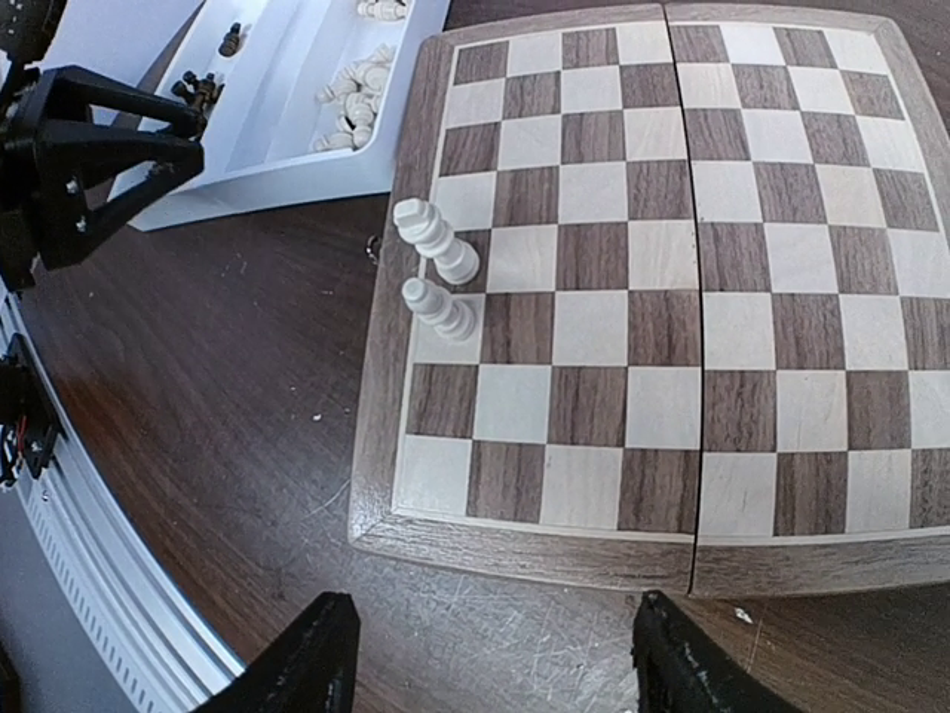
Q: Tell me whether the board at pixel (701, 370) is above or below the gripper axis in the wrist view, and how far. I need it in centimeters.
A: up: 1.0 centimeters
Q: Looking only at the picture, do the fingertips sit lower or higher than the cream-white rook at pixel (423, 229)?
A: lower
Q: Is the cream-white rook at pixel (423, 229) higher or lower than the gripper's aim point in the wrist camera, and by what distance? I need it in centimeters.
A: up: 5.7 centimeters
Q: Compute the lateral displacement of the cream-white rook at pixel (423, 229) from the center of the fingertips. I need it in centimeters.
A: left: 2.3 centimeters
